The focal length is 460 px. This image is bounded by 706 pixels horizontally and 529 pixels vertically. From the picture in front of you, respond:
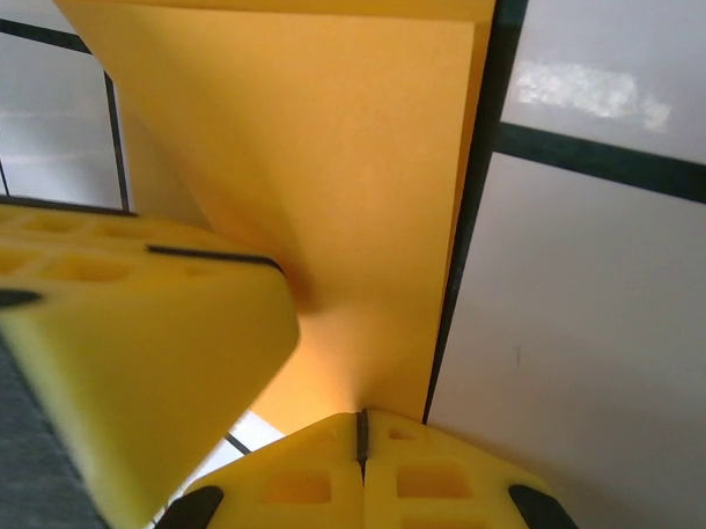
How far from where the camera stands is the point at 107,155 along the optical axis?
0.419ft

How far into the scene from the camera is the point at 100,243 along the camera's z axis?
2.89 inches

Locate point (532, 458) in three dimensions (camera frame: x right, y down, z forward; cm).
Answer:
(2.9, 3.1, 7.2)

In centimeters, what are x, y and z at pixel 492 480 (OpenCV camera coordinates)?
(2.0, 3.1, 6.4)

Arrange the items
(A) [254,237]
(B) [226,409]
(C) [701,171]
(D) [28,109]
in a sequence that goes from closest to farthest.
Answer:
(C) [701,171]
(B) [226,409]
(A) [254,237]
(D) [28,109]

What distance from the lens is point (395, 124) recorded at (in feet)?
0.21

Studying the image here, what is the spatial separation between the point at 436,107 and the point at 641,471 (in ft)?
0.19

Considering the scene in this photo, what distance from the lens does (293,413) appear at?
107 mm

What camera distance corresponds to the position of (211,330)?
0.215 feet

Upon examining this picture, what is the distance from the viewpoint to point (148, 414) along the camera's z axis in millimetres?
59

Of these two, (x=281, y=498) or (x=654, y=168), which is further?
(x=281, y=498)

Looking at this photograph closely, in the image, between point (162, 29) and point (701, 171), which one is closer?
point (701, 171)

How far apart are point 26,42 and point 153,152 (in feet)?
0.22

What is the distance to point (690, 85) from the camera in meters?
0.05

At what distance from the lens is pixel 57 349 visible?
0.166ft

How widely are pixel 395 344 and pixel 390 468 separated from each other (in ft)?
0.07

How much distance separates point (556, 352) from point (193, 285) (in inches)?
2.04

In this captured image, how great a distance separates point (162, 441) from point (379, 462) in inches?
1.23

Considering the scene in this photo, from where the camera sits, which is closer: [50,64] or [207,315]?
[207,315]

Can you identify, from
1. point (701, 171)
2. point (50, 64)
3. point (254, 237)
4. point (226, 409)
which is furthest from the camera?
point (50, 64)

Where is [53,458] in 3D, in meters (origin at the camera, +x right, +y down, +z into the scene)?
(-0.036, 0.023, 0.054)

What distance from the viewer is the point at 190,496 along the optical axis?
61mm
